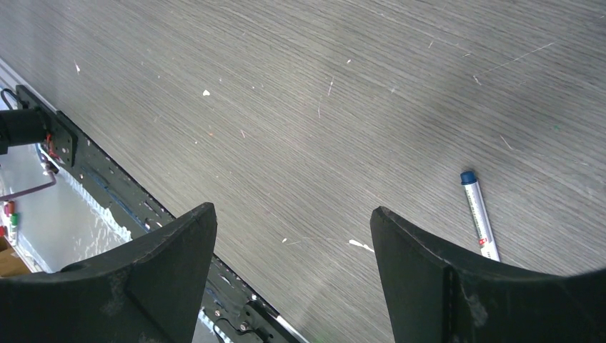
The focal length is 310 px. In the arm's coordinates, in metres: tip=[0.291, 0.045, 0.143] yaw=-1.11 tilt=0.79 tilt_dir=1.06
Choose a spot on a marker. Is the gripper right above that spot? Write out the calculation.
Marker: pixel (487, 248)
Spot straight below the gripper: (374, 162)
Error right in the image ≈ 0.091 m
Error up in the image ≈ -0.053 m
Image right, in the arm's axes = (cos(yaw), sin(yaw)) = (cos(-1.11), sin(-1.11)) = (0.445, -0.896)
Image up, in the arm's axes = (-sin(yaw), cos(yaw)) = (0.896, 0.445)
Move = error right * image right + error up * image up = 0.091 * (0.445, -0.896) + (-0.053) * (0.896, 0.445) = (-0.007, -0.105) m
New position = tip + move = (0.291, 0.045) + (-0.007, -0.105) = (0.284, -0.060) m
Distance to move = sqrt((-0.007)^2 + (-0.105)^2) = 0.105 m
Lined up (within 0.02 m)? 0.105 >= 0.02, so no
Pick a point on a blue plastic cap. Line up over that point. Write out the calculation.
Blue plastic cap: pixel (468, 176)
Spot straight below the gripper: (374, 162)
Error right in the image ≈ 0.072 m
Error up in the image ≈ -0.001 m
Image right, in the arm's axes = (cos(yaw), sin(yaw)) = (cos(-1.11), sin(-1.11)) = (0.445, -0.896)
Image up, in the arm's axes = (-sin(yaw), cos(yaw)) = (0.896, 0.445)
Move = error right * image right + error up * image up = 0.072 * (0.445, -0.896) + (-0.001) * (0.896, 0.445) = (0.031, -0.065) m
New position = tip + move = (0.291, 0.045) + (0.031, -0.065) = (0.322, -0.020) m
Distance to move = sqrt(0.031^2 + (-0.065)^2) = 0.072 m
Already lined up (within 0.02 m)? 0.072 >= 0.02, so no
